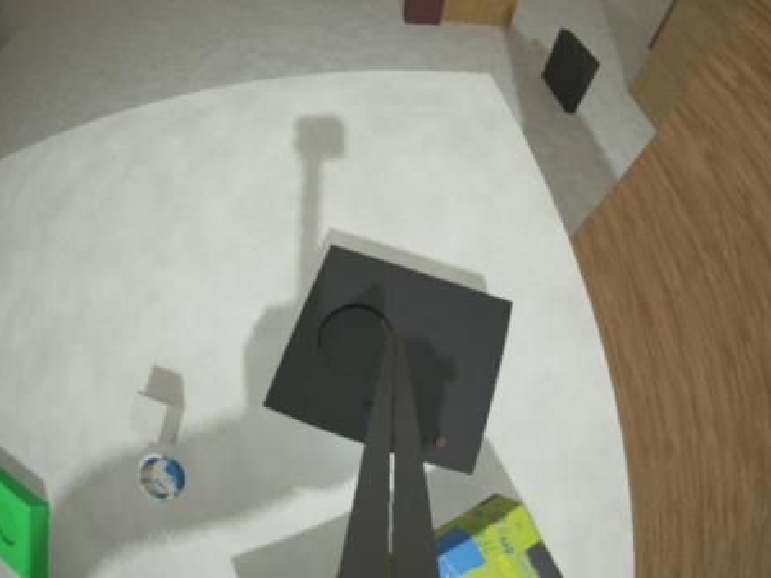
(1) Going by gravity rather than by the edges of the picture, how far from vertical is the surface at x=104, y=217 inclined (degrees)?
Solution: 90 deg
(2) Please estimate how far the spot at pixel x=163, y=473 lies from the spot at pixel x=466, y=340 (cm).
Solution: 20.8 cm
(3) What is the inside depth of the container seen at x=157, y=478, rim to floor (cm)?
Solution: 1.2 cm
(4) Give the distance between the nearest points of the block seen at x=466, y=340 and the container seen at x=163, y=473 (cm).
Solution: 7.5 cm
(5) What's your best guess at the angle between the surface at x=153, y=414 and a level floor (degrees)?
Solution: 1 deg
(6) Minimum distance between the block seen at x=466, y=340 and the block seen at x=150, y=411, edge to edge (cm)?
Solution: 6.3 cm
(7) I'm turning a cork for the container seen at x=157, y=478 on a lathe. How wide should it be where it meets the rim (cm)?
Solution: 2.6 cm
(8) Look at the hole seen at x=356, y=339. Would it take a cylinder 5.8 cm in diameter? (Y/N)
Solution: N
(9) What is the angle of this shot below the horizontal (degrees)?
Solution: 66 deg
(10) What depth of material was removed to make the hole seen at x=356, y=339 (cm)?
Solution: 0.7 cm
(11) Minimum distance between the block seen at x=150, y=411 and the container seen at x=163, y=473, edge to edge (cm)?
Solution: 0.8 cm
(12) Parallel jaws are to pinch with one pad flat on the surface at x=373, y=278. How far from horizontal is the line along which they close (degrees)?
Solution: 90 deg
